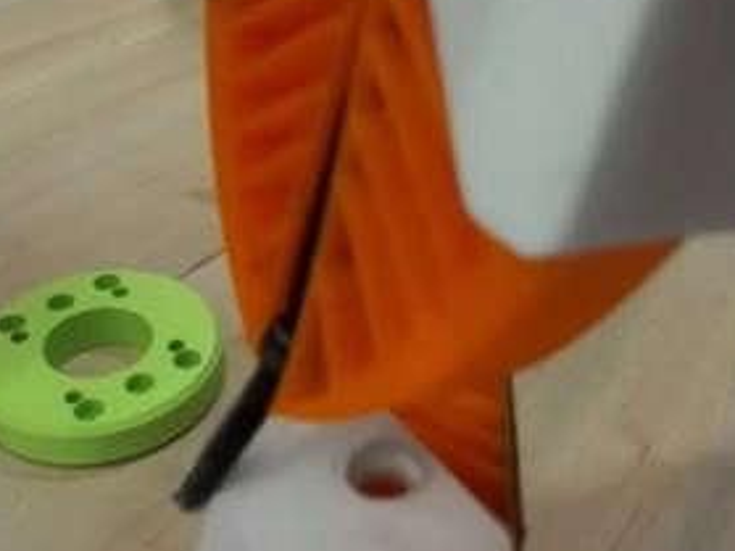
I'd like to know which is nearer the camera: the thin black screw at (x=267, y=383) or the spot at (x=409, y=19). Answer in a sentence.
The nearer one is the spot at (x=409, y=19).

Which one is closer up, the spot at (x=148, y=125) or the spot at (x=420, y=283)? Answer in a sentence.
The nearer one is the spot at (x=420, y=283).

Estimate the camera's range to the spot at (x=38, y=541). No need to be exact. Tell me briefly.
Depth: 326 millimetres.

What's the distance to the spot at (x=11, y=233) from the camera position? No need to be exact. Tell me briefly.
448 millimetres, roughly.

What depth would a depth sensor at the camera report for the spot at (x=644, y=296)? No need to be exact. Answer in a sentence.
That's 424 millimetres.

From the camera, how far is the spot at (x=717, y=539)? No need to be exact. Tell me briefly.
Looks like 325 millimetres.

